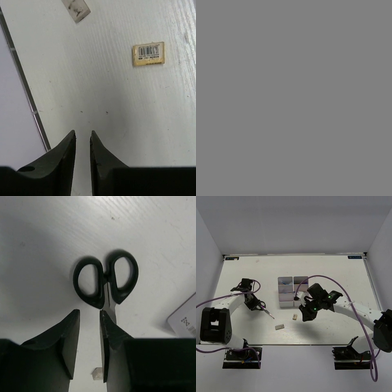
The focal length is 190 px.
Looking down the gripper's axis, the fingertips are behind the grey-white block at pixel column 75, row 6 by 148 mm.
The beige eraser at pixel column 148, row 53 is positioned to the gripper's right.
